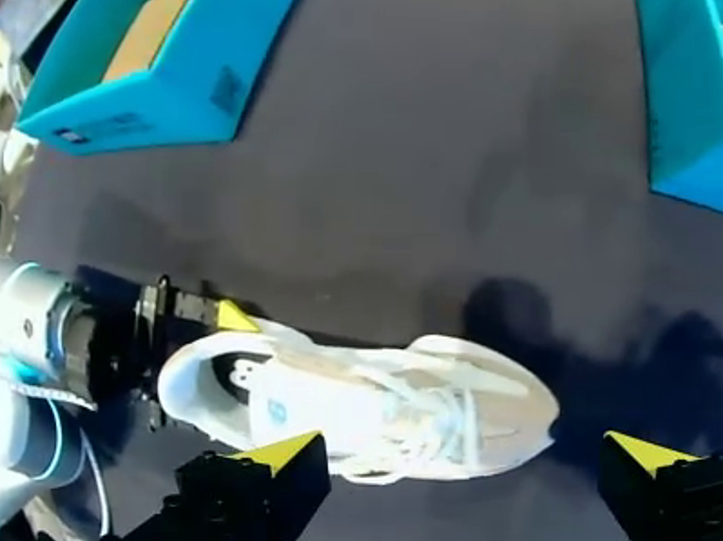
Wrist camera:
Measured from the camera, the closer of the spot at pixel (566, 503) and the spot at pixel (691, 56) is the spot at pixel (691, 56).
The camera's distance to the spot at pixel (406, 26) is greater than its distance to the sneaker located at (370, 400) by 135 millimeters.
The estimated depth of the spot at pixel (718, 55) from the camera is 138 millimeters.
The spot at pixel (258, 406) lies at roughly 214 millimeters from the camera.
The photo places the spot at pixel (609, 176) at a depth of 274 millimeters.
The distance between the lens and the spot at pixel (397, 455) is 208 millimeters.
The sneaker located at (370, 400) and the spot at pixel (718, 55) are 323 millimeters apart.
